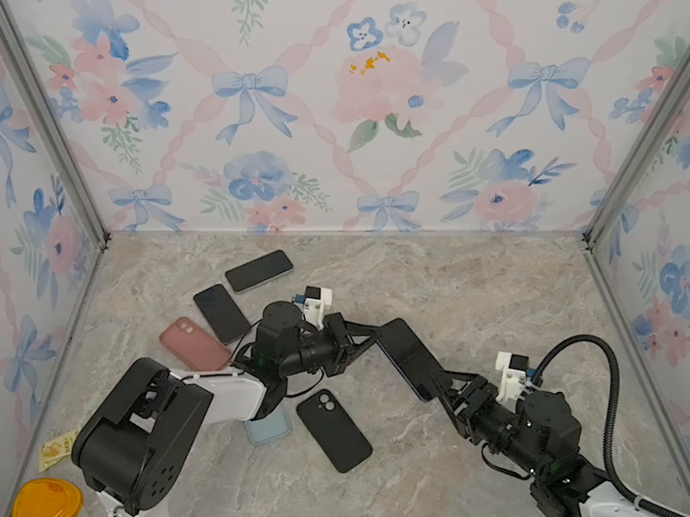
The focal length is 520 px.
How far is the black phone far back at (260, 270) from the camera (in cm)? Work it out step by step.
Physical size ~ 14.8 cm
Edges: (230, 283), (290, 258)
Size in the image = sqrt((290 - 230)**2 + (283 - 258)**2) = 65 px
Depth = focal length * physical size / size in the image = 520 * 14.8 / 65 = 118.4 cm
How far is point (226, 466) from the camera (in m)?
0.893
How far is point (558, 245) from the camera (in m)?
1.222
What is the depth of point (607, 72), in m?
0.957
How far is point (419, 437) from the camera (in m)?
0.920
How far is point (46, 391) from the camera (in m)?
1.030
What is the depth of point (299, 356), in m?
0.787
